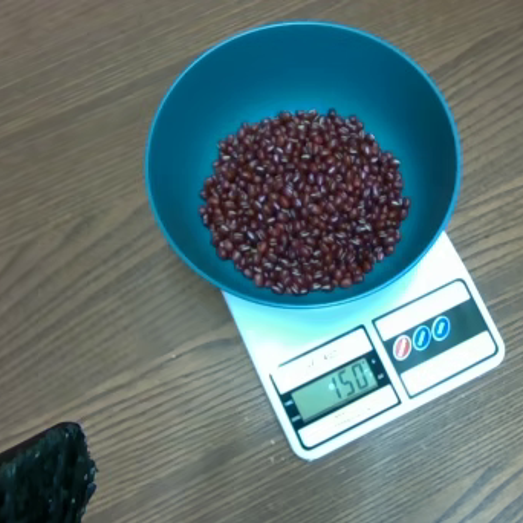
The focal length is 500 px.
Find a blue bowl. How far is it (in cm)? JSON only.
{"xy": [295, 66], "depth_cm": 31.0}
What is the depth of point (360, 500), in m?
0.316
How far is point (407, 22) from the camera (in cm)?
41.4
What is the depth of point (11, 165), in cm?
37.4
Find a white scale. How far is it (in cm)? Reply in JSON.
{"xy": [357, 360], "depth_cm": 32.1}
